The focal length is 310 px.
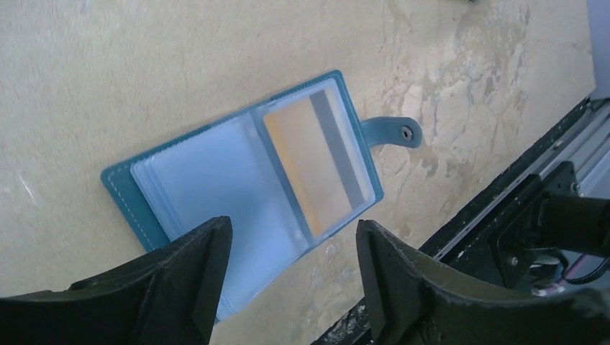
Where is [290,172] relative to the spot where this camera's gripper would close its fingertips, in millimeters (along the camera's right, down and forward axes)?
(-4, -25, 48)

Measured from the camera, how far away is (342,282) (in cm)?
23.3

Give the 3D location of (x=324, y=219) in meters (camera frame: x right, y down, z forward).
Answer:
(0.010, 0.031, 0.212)

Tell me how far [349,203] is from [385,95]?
0.09 metres

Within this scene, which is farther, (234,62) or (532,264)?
(532,264)

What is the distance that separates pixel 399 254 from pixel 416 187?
189mm

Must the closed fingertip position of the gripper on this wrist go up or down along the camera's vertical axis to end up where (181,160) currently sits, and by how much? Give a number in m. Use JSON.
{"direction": "up", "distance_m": 0.031}

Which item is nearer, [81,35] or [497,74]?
[81,35]

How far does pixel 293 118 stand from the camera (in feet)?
0.64

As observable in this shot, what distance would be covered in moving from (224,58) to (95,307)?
0.511 ft

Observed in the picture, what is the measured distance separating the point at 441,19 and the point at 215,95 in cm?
22.1

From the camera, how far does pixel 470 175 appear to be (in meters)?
0.31

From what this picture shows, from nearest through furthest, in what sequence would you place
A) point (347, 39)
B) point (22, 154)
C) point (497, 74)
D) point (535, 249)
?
point (22, 154) < point (347, 39) < point (497, 74) < point (535, 249)

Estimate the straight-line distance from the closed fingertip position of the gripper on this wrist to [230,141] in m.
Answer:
0.06

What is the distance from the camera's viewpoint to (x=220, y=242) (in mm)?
130

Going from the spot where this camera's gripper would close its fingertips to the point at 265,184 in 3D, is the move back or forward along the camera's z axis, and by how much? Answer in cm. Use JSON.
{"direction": "forward", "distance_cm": 3.8}

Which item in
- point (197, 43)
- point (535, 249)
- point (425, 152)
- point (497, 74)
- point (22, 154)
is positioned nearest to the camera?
point (22, 154)

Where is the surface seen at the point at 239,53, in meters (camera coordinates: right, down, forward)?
(-0.042, -0.072, 0.184)

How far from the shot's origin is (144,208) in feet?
0.50

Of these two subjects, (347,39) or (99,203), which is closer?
(99,203)

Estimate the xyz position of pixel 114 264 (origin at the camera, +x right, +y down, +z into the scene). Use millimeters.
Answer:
(-99, 46, 156)

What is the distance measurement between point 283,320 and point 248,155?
11.4 centimetres

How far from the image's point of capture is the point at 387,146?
9.85 inches

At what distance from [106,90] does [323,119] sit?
122 millimetres

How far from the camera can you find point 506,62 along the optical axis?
0.34 metres

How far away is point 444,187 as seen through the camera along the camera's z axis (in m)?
0.29

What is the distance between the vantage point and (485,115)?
0.32m
